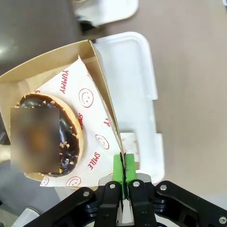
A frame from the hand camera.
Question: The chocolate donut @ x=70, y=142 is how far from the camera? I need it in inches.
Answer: Relative to the camera, the chocolate donut @ x=70, y=142 sits at a depth of 6.0 inches.

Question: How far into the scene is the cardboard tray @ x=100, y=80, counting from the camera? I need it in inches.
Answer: Relative to the camera, the cardboard tray @ x=100, y=80 sits at a depth of 6.7 inches.

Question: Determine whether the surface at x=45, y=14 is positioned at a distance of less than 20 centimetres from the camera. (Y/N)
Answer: N

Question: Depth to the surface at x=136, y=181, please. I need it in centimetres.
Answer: The surface at x=136, y=181 sits 10.9 centimetres from the camera.

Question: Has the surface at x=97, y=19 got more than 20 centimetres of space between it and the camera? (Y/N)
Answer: Y

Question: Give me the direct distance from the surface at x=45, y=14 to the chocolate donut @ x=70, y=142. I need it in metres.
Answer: Taking depth into account, the surface at x=45, y=14 and the chocolate donut @ x=70, y=142 are 0.243 metres apart.

